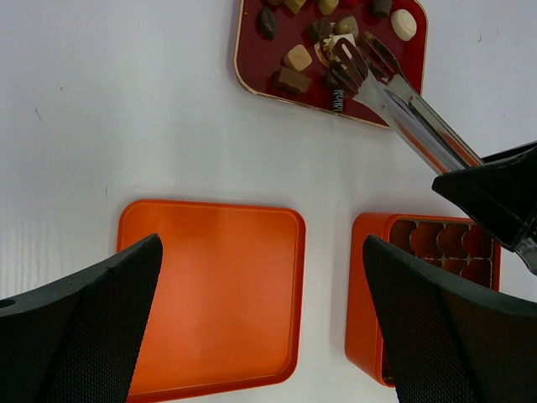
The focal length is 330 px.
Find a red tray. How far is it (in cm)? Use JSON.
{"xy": [260, 54], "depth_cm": 34.3}
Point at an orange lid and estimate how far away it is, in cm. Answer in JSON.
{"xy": [222, 331], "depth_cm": 33.0}
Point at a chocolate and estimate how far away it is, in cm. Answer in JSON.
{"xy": [286, 79], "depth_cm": 33.4}
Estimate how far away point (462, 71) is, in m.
0.460
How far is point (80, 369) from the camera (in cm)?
8.4
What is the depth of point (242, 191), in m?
0.338
